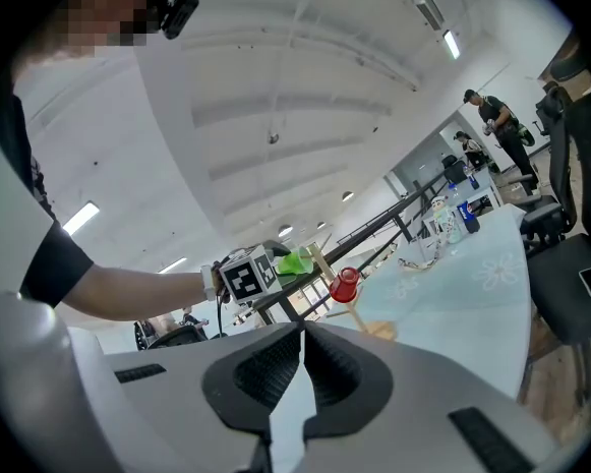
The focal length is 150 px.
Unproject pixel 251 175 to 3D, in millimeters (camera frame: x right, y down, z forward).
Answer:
(-1155, -1613, 3885)

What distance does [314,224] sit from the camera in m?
7.744

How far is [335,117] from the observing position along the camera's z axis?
3471 millimetres

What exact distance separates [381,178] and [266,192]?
4.743 meters

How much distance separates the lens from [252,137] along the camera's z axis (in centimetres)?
288.6

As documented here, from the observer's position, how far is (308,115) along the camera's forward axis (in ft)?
10.062

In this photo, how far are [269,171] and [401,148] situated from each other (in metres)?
4.548

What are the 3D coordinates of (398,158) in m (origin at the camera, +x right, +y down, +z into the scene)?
(3.641, -2.881, 4.590)

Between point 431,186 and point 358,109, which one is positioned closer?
point 431,186

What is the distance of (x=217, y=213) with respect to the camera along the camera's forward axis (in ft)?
6.359

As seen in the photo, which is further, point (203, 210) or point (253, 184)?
point (253, 184)

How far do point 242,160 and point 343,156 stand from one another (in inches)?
157.99

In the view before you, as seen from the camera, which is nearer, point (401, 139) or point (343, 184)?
point (401, 139)

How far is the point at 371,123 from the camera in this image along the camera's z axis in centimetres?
433.5

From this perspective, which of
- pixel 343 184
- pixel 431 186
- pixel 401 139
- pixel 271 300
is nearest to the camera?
pixel 271 300

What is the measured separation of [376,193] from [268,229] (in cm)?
511.1

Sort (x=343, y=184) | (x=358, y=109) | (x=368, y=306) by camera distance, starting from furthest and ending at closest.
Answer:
(x=343, y=184), (x=358, y=109), (x=368, y=306)

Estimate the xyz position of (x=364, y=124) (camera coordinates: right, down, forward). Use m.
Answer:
(2.233, -3.757, 4.244)

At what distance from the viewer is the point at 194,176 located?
1.219 meters

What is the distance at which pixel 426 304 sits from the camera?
344 mm

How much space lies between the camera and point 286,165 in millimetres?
4309

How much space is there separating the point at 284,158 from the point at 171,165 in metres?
2.737

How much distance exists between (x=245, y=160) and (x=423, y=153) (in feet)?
18.327
